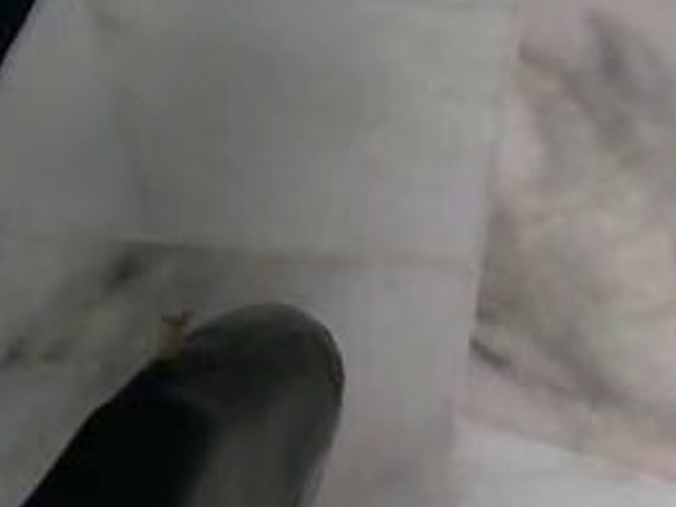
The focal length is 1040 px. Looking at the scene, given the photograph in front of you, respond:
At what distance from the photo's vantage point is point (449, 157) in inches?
25.83

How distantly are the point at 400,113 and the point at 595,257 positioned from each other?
0.155 metres

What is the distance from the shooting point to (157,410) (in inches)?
2.86

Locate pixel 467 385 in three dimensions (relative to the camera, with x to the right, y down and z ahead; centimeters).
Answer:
(7.9, 8.0, 62.1)

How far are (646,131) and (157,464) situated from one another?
0.604 metres

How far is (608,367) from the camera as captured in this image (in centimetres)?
60.5

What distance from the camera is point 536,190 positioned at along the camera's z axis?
2.095 ft

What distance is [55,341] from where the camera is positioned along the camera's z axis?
684 millimetres

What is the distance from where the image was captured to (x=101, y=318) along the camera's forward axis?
682mm

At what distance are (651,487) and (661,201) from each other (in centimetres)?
17.5

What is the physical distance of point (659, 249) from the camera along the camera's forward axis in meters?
0.613

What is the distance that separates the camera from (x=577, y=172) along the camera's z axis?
0.635 metres

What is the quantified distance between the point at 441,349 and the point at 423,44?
0.198 metres

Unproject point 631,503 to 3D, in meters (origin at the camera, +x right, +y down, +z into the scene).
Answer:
(0.172, 0.146, 0.584)

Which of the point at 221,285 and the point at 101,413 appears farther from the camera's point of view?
the point at 221,285

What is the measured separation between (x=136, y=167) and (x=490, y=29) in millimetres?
244

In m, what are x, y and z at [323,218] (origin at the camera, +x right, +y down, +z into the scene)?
(-0.007, -0.021, 0.666)

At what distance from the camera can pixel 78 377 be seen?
675mm

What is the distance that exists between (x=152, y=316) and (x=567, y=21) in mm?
321
